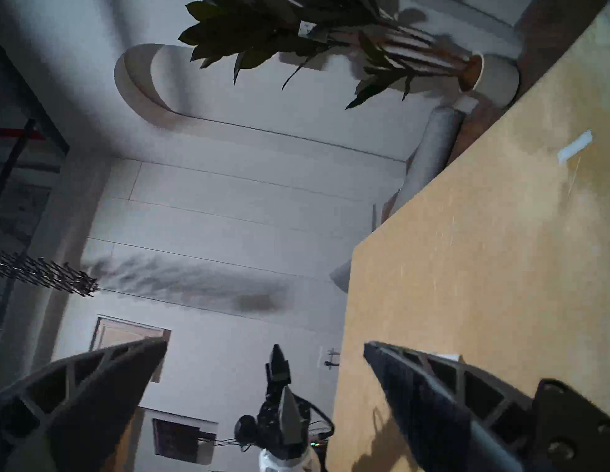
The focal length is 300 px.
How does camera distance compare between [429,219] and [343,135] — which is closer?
[429,219]

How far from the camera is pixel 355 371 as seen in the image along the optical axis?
0.675 meters

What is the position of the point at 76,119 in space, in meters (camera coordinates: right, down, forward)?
(-1.801, -0.972, 2.105)

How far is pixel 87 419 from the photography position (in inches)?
2.26

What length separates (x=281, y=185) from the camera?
8.847 ft

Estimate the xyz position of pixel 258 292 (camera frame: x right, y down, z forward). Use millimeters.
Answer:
(-353, 437, 2328)

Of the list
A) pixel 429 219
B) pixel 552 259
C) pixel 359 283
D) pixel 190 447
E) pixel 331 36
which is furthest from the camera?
pixel 190 447

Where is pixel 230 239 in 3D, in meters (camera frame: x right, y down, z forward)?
(-0.597, 0.022, 2.438)

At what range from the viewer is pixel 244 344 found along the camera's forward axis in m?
2.166

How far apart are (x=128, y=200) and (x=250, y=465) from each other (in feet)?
7.547

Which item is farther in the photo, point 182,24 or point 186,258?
point 186,258

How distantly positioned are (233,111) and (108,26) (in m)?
1.000

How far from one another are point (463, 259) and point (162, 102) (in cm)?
245.3

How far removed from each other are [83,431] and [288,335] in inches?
90.86

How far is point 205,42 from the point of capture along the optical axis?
1183 millimetres

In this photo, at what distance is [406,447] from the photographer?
40.9 cm

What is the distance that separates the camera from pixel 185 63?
1.852 m

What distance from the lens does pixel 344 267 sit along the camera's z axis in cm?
234.0

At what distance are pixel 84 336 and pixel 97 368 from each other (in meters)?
2.558

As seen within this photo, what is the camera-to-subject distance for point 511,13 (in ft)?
4.253

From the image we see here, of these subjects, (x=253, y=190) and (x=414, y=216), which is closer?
(x=414, y=216)

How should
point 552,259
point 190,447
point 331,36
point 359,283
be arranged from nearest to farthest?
point 552,259, point 359,283, point 331,36, point 190,447

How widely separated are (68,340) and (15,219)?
270.0cm
